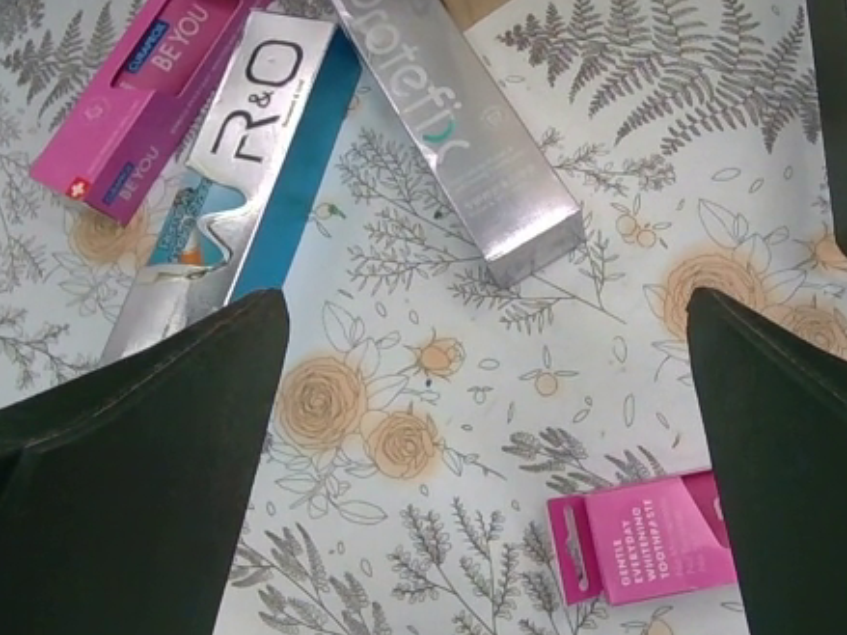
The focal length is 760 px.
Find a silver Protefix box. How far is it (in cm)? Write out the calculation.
Pixel: (510, 199)
Endpoints: (412, 136), (496, 85)
Apparent span = √((496 − 412)² + (136 − 85)²) = 98 px
Actual span ≈ 4.2 cm
Distance from the camera = focal length × actual span / apparent span = 760 × 4.2 / 98 = 32.6 cm
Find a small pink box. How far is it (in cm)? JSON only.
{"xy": [633, 543], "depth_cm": 25.7}
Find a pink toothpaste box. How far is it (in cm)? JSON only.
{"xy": [132, 118], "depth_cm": 35.5}
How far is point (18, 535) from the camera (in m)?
0.07
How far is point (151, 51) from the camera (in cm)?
37.4
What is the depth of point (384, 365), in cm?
32.7
